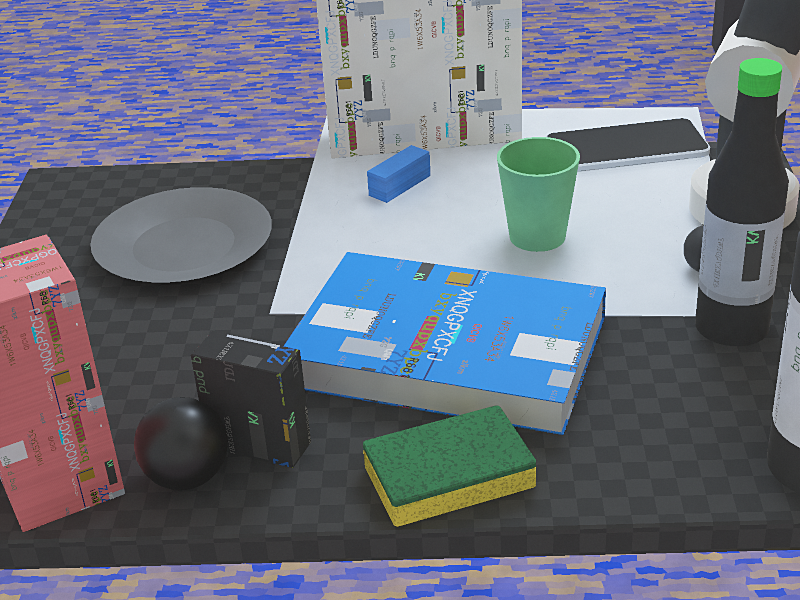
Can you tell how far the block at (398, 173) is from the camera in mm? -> Around 1270 mm
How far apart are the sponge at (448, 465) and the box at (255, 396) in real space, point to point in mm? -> Around 147 mm
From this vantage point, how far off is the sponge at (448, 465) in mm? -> Around 917 mm
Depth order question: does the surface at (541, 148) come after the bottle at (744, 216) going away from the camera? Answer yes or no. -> Yes
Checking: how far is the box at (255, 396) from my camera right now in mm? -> Around 934 mm
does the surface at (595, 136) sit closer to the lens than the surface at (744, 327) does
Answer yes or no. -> No
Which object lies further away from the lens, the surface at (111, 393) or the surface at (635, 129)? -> The surface at (635, 129)
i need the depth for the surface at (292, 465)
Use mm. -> Around 959 mm
